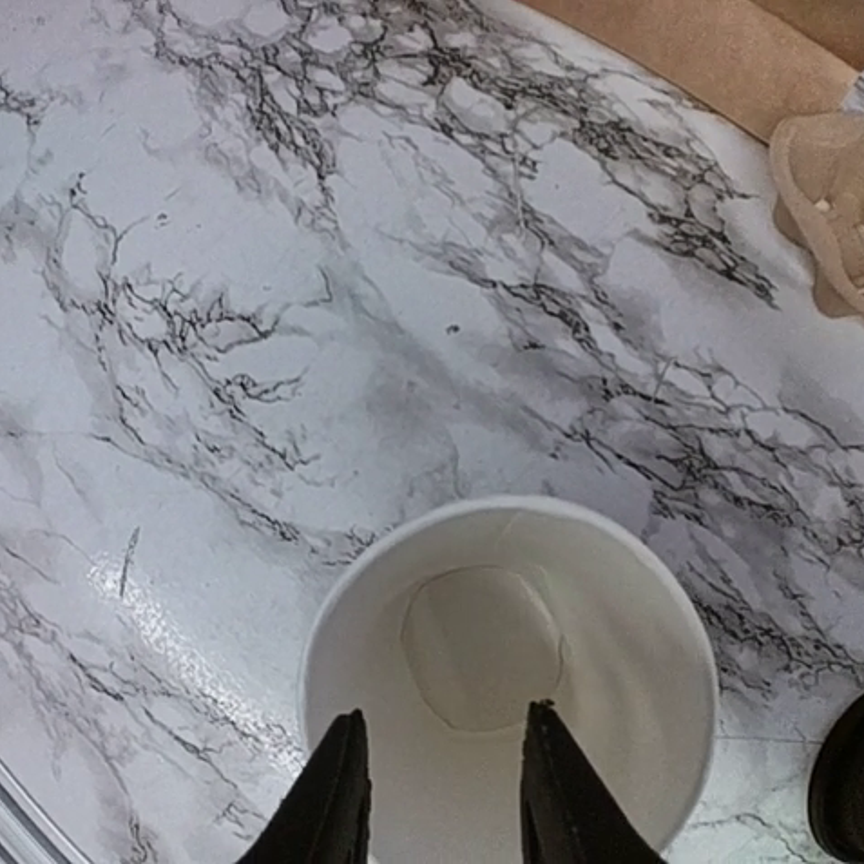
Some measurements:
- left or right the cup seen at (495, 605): right
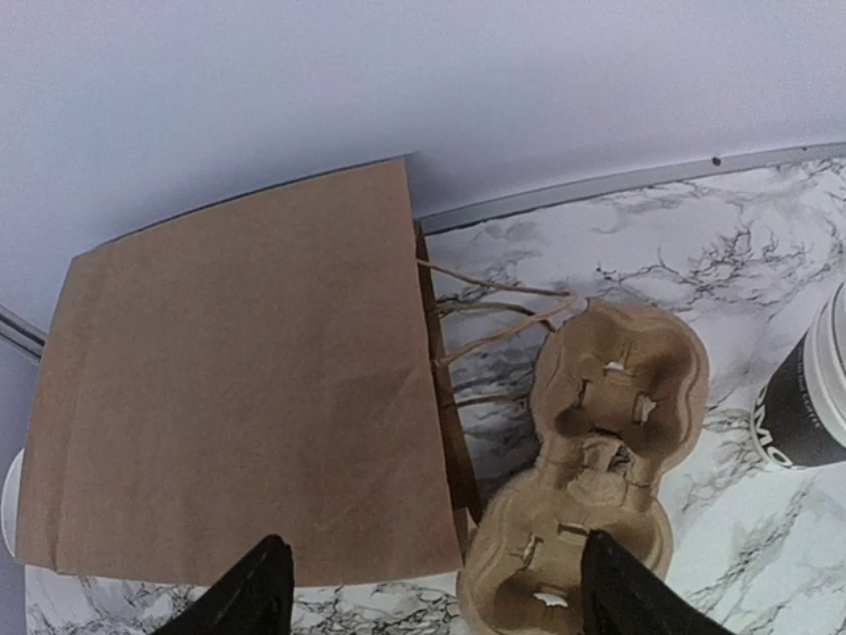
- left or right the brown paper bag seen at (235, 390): left
